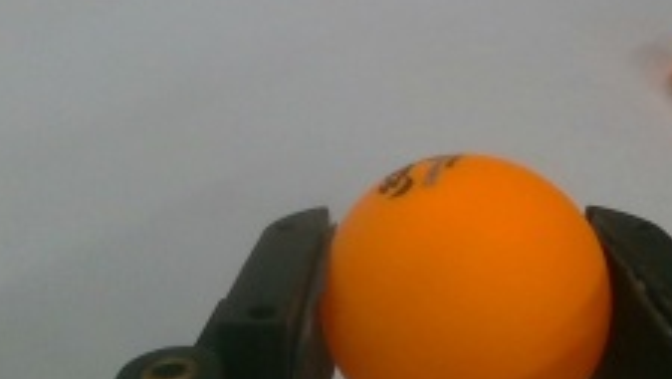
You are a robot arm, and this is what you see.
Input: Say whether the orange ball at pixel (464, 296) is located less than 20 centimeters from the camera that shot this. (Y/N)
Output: Y.
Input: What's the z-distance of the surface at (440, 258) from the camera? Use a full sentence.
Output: From where the picture was taken, the surface at (440, 258) is about 7 centimeters away.
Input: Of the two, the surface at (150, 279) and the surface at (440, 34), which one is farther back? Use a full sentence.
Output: In terms of distance to the camera, between the surface at (150, 279) and the surface at (440, 34) the larger belongs to the surface at (440, 34).
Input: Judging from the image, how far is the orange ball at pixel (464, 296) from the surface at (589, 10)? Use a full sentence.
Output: The 3D distance between the orange ball at pixel (464, 296) and the surface at (589, 10) comes to 31 centimeters.
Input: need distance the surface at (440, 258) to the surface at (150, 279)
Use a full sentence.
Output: As the crow flies, the surface at (440, 258) to the surface at (150, 279) is 15 centimeters.
